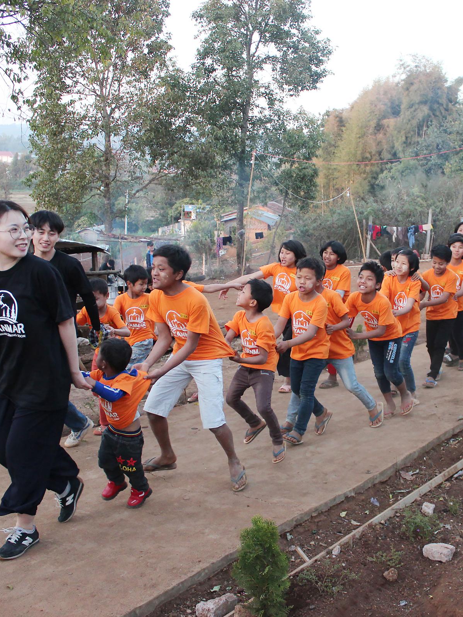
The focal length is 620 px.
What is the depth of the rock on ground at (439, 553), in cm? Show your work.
Endpoints: (422, 548), (453, 554)
True size ≈ 18.1 cm
Apparent size = √((453 - 422)² + (554 - 548)²) = 32 px
Distance from the camera = focal length × true size / apparent size = 620 × 18.1 / 32 = 350.7 cm
